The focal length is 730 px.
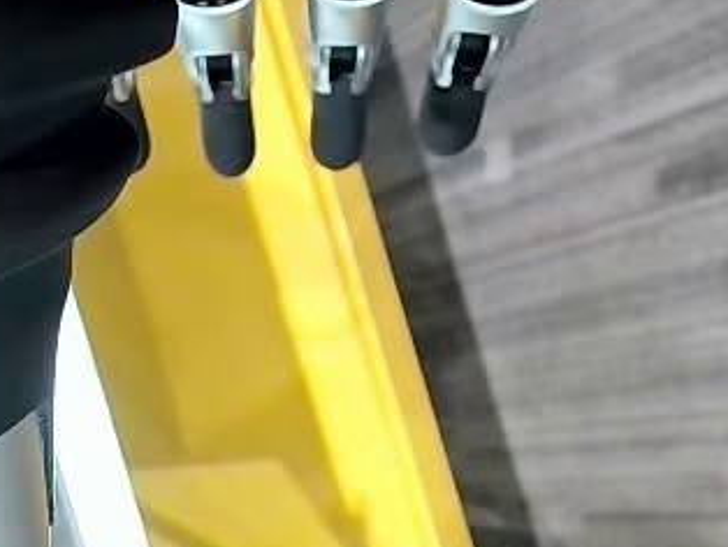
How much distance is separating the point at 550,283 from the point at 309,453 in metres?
0.25

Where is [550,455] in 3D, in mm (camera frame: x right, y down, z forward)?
(164, 161, 667)

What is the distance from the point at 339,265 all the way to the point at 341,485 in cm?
18.0

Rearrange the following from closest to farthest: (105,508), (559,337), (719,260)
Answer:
(719,260) → (559,337) → (105,508)

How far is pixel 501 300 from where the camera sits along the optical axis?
0.67 metres

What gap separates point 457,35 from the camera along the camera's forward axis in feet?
0.49

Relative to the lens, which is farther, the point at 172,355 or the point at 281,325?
the point at 172,355

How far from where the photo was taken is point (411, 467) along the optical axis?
0.53 meters

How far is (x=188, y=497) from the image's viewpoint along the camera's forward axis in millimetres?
733

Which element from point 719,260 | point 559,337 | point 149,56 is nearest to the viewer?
point 149,56

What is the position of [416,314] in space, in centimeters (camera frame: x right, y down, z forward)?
(5.0, 4.0, 72.5)

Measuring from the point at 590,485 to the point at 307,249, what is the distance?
0.33 m

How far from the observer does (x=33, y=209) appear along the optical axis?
5.9 centimetres

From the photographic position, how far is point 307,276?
55.9cm

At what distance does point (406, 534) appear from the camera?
54.7cm

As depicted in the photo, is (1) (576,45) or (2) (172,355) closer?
(1) (576,45)

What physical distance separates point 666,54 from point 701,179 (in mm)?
95

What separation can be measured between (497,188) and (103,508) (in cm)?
58.4

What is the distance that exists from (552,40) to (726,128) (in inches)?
5.77

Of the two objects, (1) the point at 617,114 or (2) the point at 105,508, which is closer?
(1) the point at 617,114

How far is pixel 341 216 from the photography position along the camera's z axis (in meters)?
0.53

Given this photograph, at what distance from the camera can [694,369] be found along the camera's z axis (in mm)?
583

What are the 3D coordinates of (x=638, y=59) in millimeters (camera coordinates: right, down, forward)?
(204, -161, 566)
